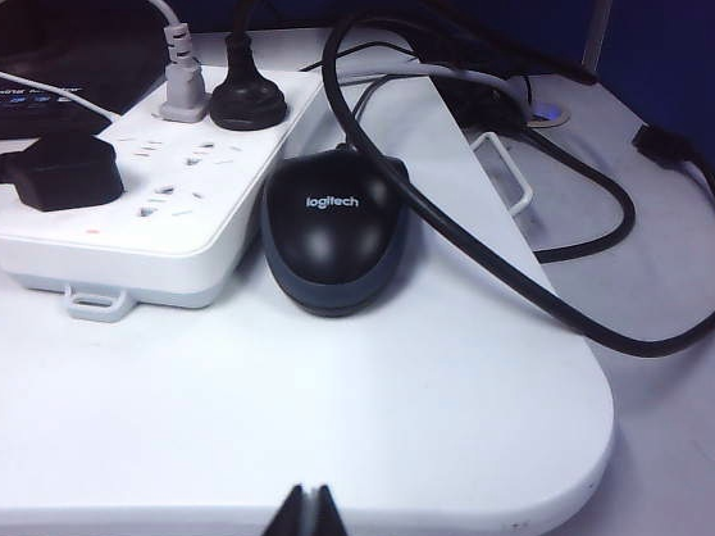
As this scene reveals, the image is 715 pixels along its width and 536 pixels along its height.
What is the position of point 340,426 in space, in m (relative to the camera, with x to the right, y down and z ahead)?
(-0.005, 0.050, 0.185)

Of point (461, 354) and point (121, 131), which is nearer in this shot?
point (461, 354)

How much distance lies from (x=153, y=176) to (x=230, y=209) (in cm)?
4.4

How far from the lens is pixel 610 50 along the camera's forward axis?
56.7cm

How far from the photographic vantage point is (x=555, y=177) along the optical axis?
436 mm

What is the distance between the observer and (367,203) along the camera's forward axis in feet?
0.74

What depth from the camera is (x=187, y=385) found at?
7.82 inches

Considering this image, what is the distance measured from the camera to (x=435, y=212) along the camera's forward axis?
0.21m

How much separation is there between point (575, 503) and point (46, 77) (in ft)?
1.33

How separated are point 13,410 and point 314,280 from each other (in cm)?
10.6

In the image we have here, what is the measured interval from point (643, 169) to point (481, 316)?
0.970ft

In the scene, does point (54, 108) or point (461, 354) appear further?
point (54, 108)

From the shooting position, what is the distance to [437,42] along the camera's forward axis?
0.49 m

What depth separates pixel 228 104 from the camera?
28.4cm

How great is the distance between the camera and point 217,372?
7.97 inches

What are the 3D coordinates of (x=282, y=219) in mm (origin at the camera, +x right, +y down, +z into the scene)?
(-29, -18, 222)

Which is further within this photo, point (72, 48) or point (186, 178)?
point (72, 48)

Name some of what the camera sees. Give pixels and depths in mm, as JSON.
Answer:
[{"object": "power strip", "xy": [153, 201], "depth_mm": 235}]
